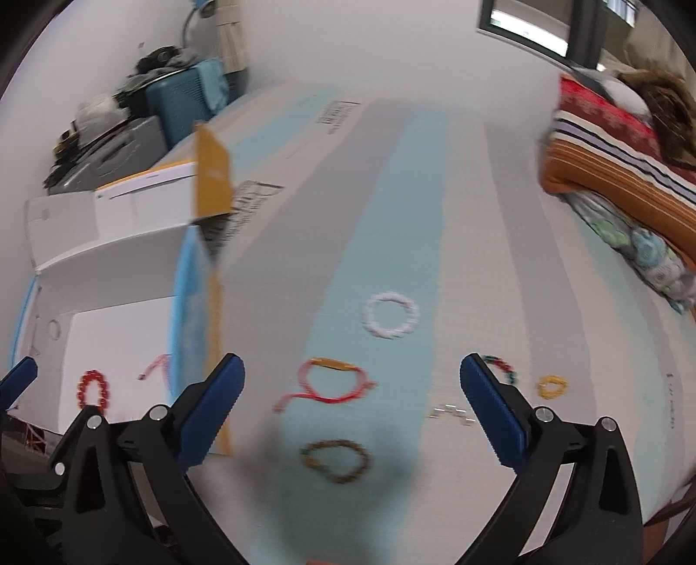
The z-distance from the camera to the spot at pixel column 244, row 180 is fifty-three centimetres.
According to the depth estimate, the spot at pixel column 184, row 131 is seventy-four centimetres from the camera.
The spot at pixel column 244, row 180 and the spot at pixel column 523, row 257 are sixty-one centimetres apart.
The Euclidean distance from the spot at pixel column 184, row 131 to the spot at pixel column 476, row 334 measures one hundred eleven centimetres.
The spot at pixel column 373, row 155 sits sixty-three centimetres from the camera.
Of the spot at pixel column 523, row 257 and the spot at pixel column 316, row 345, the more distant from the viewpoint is the spot at pixel column 523, row 257.
